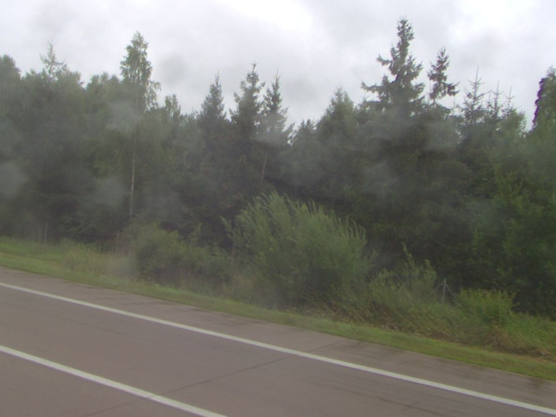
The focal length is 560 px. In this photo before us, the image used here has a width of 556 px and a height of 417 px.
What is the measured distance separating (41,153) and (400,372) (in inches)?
1281

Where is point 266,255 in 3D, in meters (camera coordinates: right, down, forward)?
(-0.40, 1.44, 17.96)

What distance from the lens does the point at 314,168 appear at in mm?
44360

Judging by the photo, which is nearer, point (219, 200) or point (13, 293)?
point (13, 293)

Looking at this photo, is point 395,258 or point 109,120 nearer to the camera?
point 395,258

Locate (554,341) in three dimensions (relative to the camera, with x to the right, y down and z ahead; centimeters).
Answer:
(769, 365, 1698)

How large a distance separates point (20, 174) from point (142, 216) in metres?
9.12

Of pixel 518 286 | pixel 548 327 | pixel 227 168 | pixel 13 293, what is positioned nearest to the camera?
pixel 13 293

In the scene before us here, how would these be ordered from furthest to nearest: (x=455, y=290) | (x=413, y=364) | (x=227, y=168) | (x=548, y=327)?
(x=227, y=168), (x=455, y=290), (x=548, y=327), (x=413, y=364)

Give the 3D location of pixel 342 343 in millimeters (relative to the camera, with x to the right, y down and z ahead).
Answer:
(1149, 2384, 10479)

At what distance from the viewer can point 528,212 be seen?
21.1 meters

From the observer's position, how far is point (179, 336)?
27.7ft

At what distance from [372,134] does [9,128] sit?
84.6ft

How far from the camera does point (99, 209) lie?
34.6 meters

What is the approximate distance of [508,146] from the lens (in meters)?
23.9

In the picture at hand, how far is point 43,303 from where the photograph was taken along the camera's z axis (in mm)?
9687

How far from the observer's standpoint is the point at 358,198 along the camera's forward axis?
24226mm

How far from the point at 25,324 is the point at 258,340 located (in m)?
3.68

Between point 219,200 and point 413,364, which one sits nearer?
point 413,364

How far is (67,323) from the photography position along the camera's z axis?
8.00m

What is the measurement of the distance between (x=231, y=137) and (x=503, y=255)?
1276 cm

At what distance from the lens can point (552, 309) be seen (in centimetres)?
2219

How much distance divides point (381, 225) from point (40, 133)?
78.0 feet
